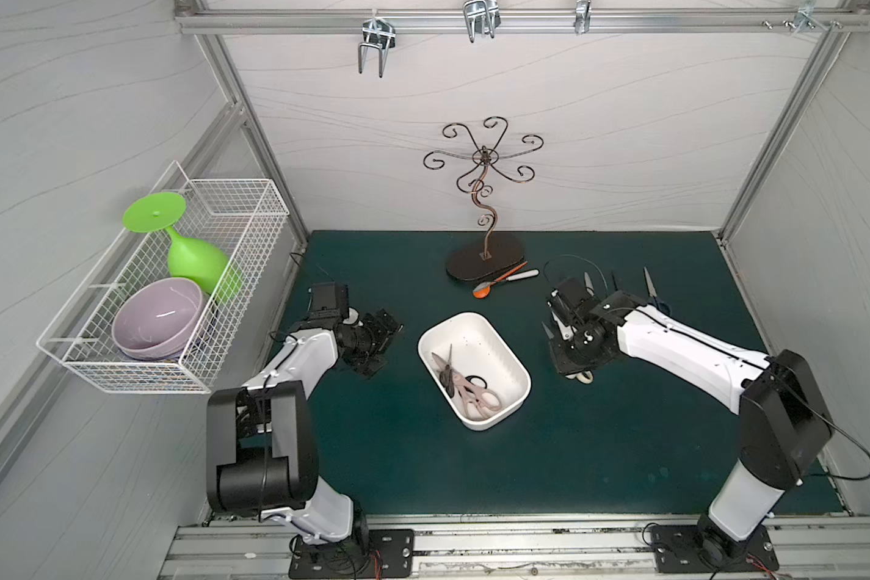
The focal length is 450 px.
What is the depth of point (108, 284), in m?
0.619
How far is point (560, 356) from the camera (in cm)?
79.1
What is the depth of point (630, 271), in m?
1.162
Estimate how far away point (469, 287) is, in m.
1.124
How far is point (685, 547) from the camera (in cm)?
75.6
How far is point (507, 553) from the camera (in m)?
0.768
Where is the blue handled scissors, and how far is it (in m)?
(652, 290), 1.115 m
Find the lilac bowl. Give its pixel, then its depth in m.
(157, 317), 0.628 m
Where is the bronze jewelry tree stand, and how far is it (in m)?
(491, 257), 1.165 m
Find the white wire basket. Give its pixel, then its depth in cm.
(163, 304), 62.4 cm
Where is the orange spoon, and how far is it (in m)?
(481, 290), 1.108 m
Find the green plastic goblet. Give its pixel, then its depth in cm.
(205, 263), 64.2 cm
